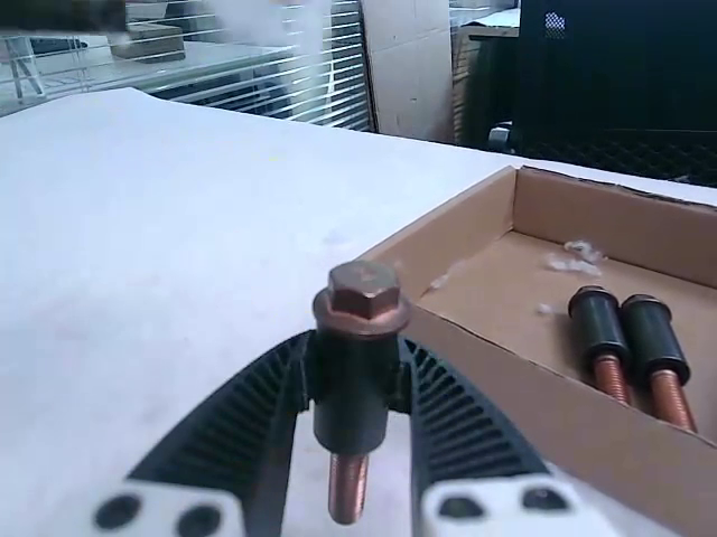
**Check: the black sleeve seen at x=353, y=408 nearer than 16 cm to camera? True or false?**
true

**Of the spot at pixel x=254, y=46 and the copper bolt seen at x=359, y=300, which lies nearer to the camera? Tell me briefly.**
It looks like the copper bolt seen at x=359, y=300 is nearer.

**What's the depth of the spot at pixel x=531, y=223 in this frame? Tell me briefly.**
Close to 30.0 cm.

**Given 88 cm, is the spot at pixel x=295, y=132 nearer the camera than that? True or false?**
true

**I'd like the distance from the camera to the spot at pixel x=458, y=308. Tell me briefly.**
24.4 cm, roughly.

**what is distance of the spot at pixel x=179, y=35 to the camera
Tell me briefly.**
Roughly 97.8 cm from the viewpoint.

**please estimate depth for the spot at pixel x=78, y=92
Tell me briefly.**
Approximately 71.5 cm.

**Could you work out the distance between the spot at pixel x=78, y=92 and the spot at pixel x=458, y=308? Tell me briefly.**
I get 70.6 cm.

